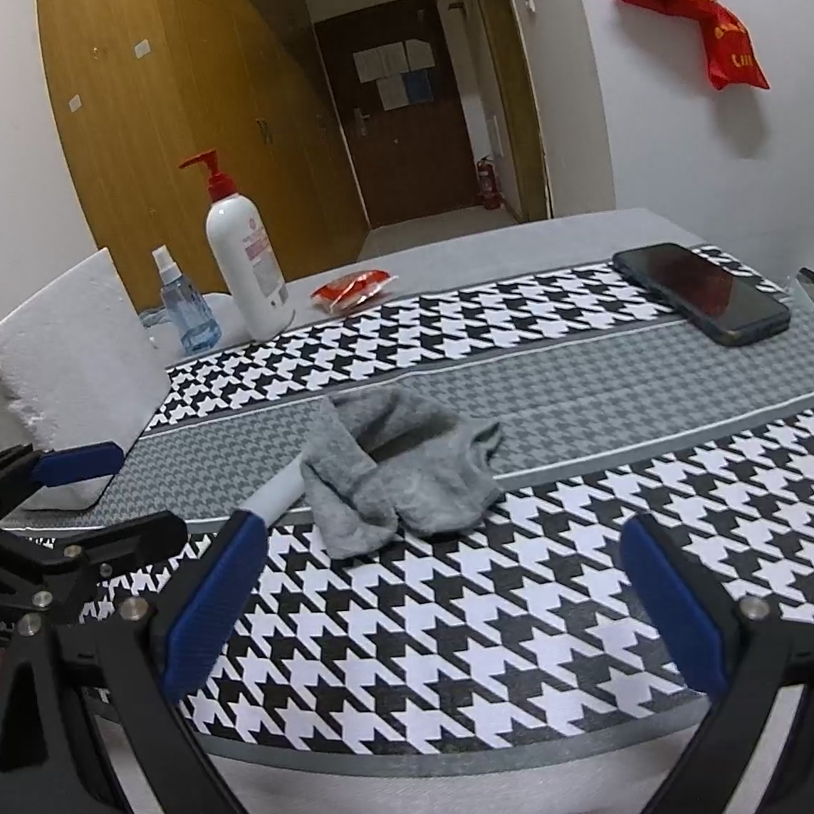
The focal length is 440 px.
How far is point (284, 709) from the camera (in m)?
0.13
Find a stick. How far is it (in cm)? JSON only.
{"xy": [280, 496], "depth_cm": 21.9}
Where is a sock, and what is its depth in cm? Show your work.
Location: (399, 476)
Endpoints: (303, 486), (498, 446)
Size in pixels = √((498 − 303)² + (486 − 446)²) = 199 px
Actual size ≈ 9.9 cm
Distance from the camera = focal length × actual size ÷ size in pixels = 440 × 9.9 ÷ 199 = 21.9 cm
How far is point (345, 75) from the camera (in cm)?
292.8
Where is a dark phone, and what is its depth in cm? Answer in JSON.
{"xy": [702, 295], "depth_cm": 28.1}
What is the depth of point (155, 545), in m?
0.13
